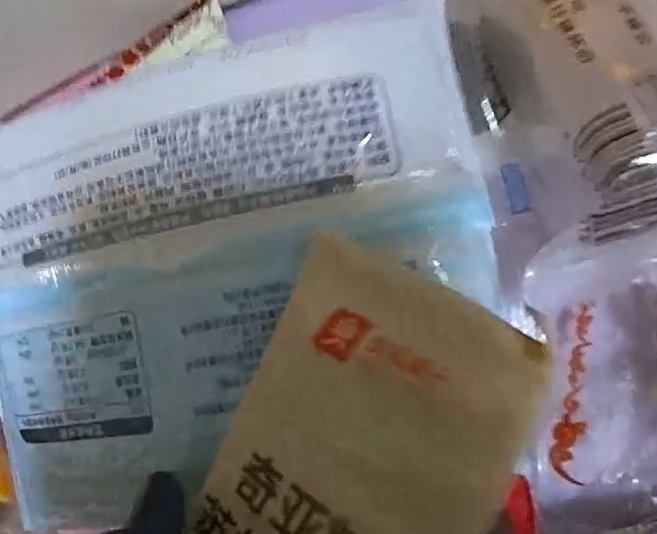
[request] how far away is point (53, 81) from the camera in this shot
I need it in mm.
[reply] 193 millimetres
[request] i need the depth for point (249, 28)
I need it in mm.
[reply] 173 millimetres
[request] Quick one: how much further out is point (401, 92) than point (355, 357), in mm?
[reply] 23 millimetres
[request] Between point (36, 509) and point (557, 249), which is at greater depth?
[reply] point (36, 509)
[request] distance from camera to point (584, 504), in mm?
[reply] 102 millimetres
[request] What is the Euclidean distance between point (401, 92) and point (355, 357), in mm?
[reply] 61 millimetres
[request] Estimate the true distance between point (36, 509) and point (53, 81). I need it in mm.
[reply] 161 millimetres
